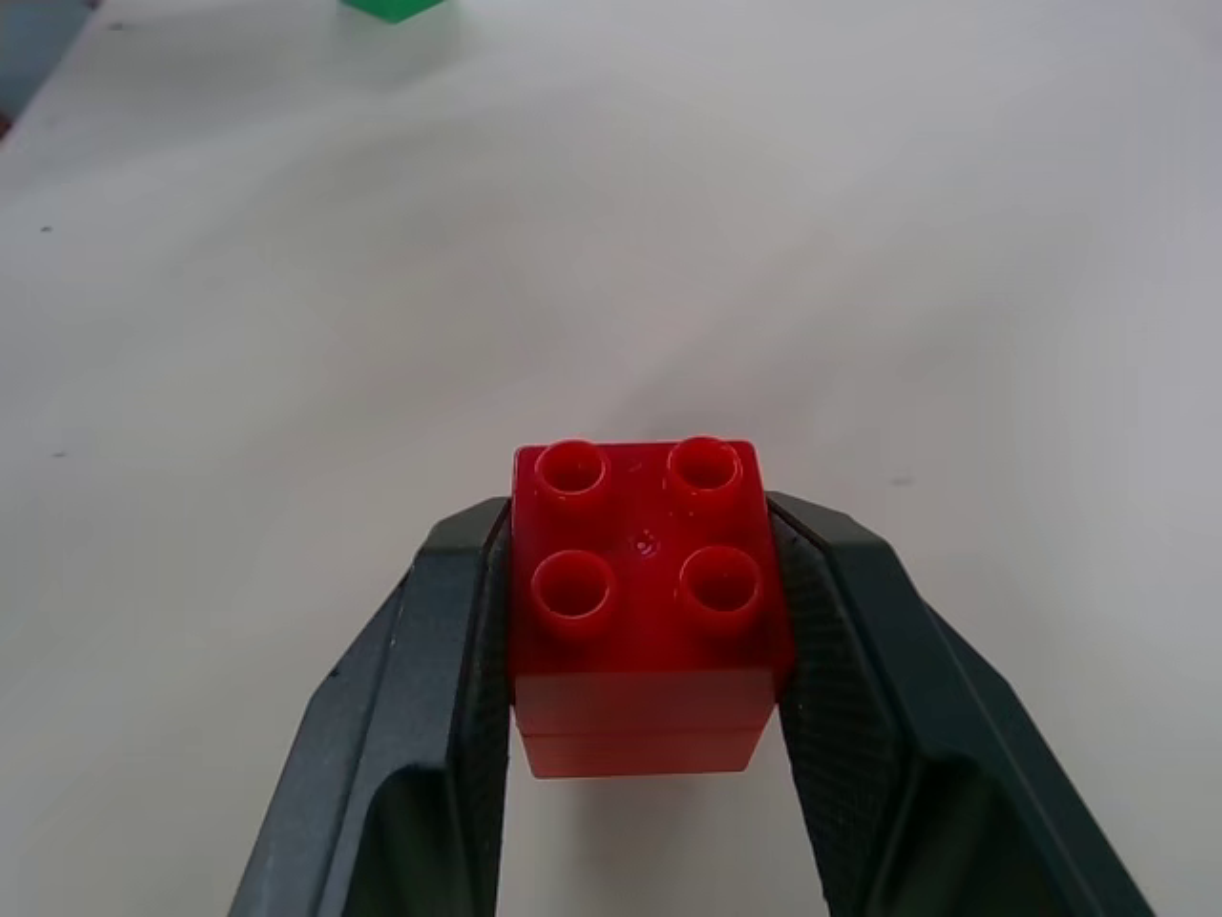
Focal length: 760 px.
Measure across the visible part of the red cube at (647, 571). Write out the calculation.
Physical span ≈ 4.3 cm
Edge pixels: (644, 443), (653, 773)
Span in the image = sqrt((653 - 644)^2 + (773 - 443)^2) = 330 px
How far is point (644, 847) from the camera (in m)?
0.10
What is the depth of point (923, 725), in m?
0.06
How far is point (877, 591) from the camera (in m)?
0.07
